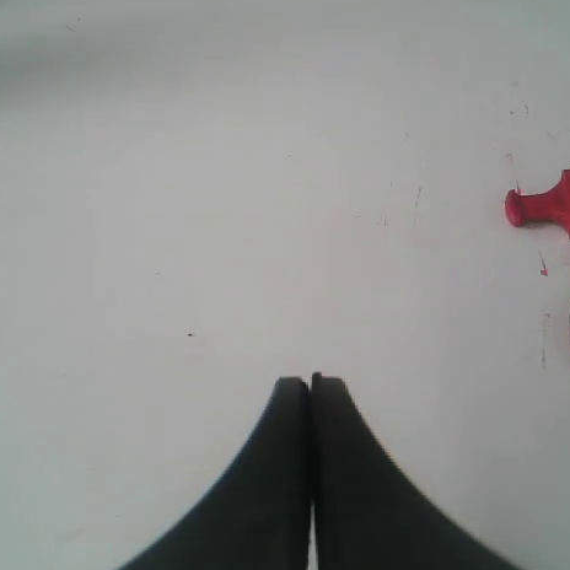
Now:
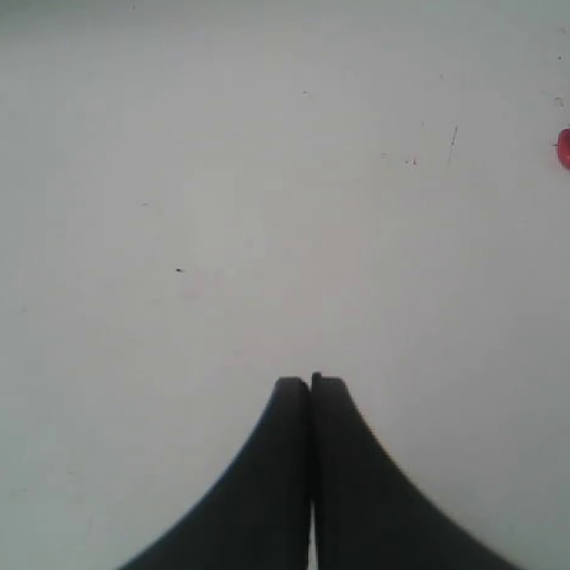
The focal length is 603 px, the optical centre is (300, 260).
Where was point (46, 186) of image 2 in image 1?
[69, 260]
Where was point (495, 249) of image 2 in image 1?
[452, 305]
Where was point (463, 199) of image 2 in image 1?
[426, 258]
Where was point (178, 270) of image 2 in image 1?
[188, 336]
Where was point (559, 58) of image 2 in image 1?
[510, 112]
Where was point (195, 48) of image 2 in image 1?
[188, 113]
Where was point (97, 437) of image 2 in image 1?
[134, 489]
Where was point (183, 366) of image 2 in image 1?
[198, 424]
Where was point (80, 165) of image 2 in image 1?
[96, 238]
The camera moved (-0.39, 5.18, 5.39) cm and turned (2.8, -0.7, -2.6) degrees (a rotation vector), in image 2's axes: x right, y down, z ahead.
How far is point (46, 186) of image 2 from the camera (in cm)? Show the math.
Match in image 1: (69, 260)
Lens distortion: small
Without the rotation = (69, 260) rotated by (-2.8, 0.7, 2.6) degrees = (77, 279)
Shift in y = 279 - 186 = 93 px
Pixels from centre = 279 - 260 = 19 px
Depth = (focal length * move down - pixels from centre * move ahead) / shift = (603 * 5.18 - 19 * 5.39) / 93 = (3123.54 - 102.41) / 93 = 3021.13 / 93 = 32.5 cm
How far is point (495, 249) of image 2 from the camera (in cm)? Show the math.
Match in image 1: (452, 305)
Lens distortion: small
Without the rotation = (452, 305) rotated by (-2.8, 0.7, 2.6) degrees = (458, 342)
Shift in y = 342 - 249 = 93 px
Pixels from centre = 342 - 260 = 82 px
Depth = (focal length * move down - pixels from centre * move ahead) / shift = (603 * 5.18 - 82 * 5.39) / 93 = (3123.54 - 441.98) / 93 = 2681.56 / 93 = 28.8 cm
